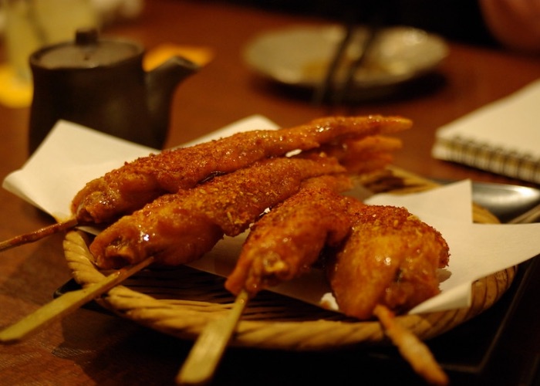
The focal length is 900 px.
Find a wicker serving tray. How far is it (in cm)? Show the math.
Location: (268, 310)
Opposite edges: (82, 286), (508, 286)
Size in the image = 508 - 82 = 426 px
Physical size ≈ 20.4 cm
Depth = focal length · physical size / size in the image = 900 · 20.4 / 426 = 43.1 cm
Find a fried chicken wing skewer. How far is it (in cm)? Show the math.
Location: (210, 162)
Opposite edges: (72, 204), (410, 120)
Size in the image = √((410 - 72)² + (204 - 120)²) = 348 px
Physical size ≈ 18.6 cm
Depth = focal length · physical size / size in the image = 900 · 18.6 / 348 = 48.1 cm
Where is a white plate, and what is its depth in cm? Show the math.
Location: (322, 44)
Opposite edges: (244, 55), (446, 55)
Size in the image = 446 - 244 = 202 px
Physical size ≈ 18.6 cm
Depth = focal length · physical size / size in the image = 900 · 18.6 / 202 = 82.9 cm
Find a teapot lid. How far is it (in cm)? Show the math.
Location: (86, 52)
Opposite edges: (30, 57), (142, 47)
Size in the image = √((142 - 30)² + (57 - 47)²) = 112 px
Physical size ≈ 7.1 cm
Depth = focal length · physical size / size in the image = 900 · 7.1 / 112 = 57.1 cm
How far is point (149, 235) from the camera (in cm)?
44.1
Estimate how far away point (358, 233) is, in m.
0.45
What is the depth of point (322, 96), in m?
0.74
